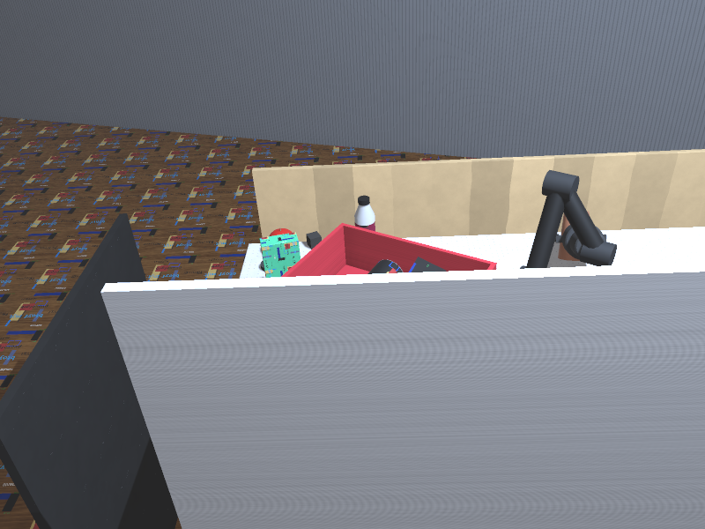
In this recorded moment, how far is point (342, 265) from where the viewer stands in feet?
5.286

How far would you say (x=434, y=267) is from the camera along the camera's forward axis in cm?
136.9

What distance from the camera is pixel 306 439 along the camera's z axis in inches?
38.96

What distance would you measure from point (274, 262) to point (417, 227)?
670mm

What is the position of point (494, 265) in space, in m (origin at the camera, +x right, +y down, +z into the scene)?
(0.311, 0.003, 1.385)

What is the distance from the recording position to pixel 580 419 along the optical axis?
955 mm

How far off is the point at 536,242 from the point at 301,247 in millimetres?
662

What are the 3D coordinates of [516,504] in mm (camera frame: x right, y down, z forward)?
(279, 407, 1075)

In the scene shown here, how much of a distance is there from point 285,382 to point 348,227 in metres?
0.692

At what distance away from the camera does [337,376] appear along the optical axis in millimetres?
912

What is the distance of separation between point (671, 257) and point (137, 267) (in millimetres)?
1408

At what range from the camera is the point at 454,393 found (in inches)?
36.55

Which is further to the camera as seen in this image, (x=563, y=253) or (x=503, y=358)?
(x=563, y=253)

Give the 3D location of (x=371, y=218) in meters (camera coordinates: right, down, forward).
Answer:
(0.048, -0.117, 1.599)

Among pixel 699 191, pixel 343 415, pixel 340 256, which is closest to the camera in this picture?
pixel 343 415

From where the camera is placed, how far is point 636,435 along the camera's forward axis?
0.973 m

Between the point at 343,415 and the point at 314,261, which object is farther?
the point at 314,261

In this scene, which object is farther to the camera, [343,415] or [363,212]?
[363,212]

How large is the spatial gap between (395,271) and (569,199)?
1.347 feet

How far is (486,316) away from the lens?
847mm

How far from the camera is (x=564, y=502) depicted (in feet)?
3.507

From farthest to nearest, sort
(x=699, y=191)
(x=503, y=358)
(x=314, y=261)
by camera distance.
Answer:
(x=699, y=191)
(x=314, y=261)
(x=503, y=358)

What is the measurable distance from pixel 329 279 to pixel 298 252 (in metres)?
0.620
